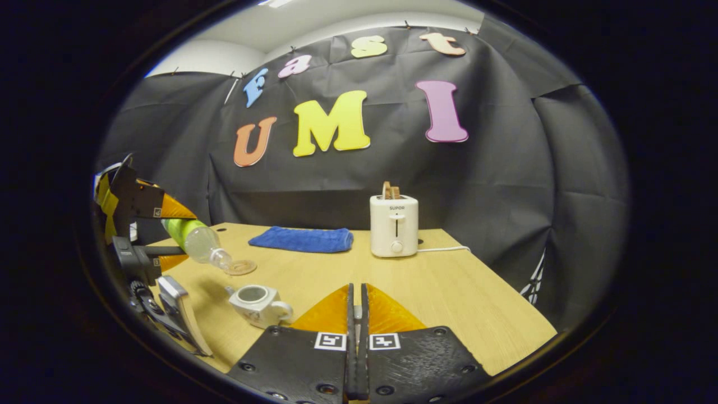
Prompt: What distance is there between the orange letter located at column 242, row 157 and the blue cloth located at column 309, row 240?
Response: Going straight from the orange letter located at column 242, row 157 to the blue cloth located at column 309, row 240 covers 28.4 inches.

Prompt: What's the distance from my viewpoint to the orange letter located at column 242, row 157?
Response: The distance between the camera and the orange letter located at column 242, row 157 comes out to 32.1 inches.

